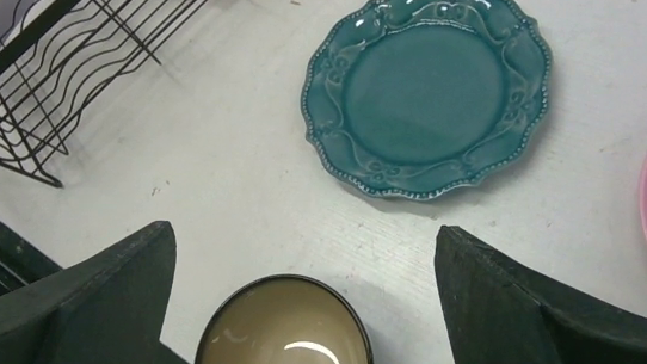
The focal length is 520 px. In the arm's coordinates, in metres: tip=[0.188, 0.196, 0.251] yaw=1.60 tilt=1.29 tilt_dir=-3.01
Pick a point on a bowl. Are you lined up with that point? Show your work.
Bowl: at (284, 361)
Where the gripper would land if lowered vertically: (431, 326)
Gap right in the picture ≈ -0.108 m
Gap up in the picture ≈ -0.022 m
Picture right, in the arm's axes = (cos(yaw), sin(yaw)) = (cos(1.60), sin(1.60)) = (-0.029, 1.000)
Picture up, in the arm's axes = (-sin(yaw), cos(yaw)) = (-1.000, -0.029)
Move = gap right × picture right + gap up × picture up = -0.108 × (-0.029, 1.000) + (-0.022) × (-1.000, -0.029) = (0.025, -0.107) m
Target = tip + move = (0.188, 0.196) + (0.025, -0.107) = (0.213, 0.089) m
Distance to move = √(0.025² + (-0.107)²) = 0.110 m
Lined up (within 0.02 m)? 0.110 ≥ 0.02, so no
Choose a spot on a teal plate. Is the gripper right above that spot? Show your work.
Teal plate: at (424, 104)
Where the gripper would land if lowered vertically: (431, 326)
Gap right in the picture ≈ 0.010 m
Gap up in the picture ≈ 0.177 m
Picture right, in the arm's axes = (cos(yaw), sin(yaw)) = (cos(1.60), sin(1.60)) = (-0.029, 1.000)
Picture up, in the arm's axes = (-sin(yaw), cos(yaw)) = (-1.000, -0.029)
Move = gap right × picture right + gap up × picture up = 0.010 × (-0.029, 1.000) + 0.177 × (-1.000, -0.029) = (-0.177, 0.005) m
Target = tip + move = (0.188, 0.196) + (-0.177, 0.005) = (0.011, 0.201) m
Distance to move = √((-0.177)² + 0.005²) = 0.177 m
Lined up (within 0.02 m)? 0.177 ≥ 0.02, so no
